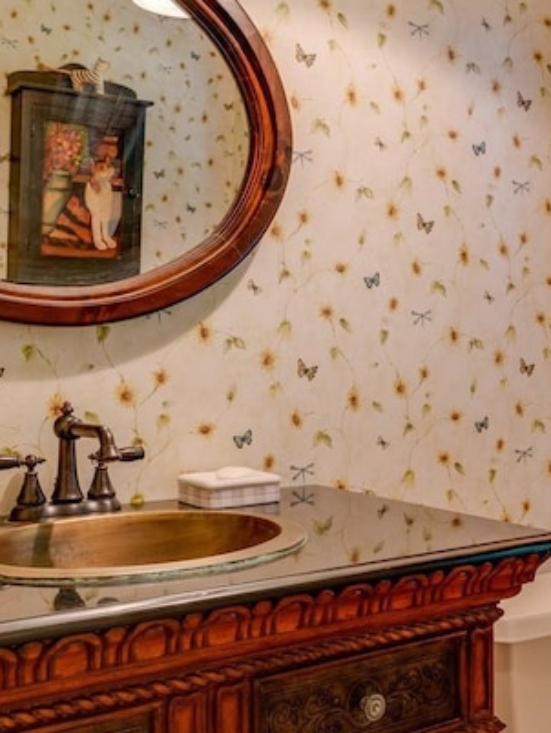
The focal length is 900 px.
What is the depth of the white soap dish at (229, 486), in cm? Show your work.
Edges: (176, 489), (280, 486)
Actual span ≈ 17.5 cm
Apparent span = sqrt((280 - 176)^2 + (489 - 486)^2) = 104 px
Distance = focal length * actual span / apparent span = 900 * 17.5 / 104 = 151.4 cm
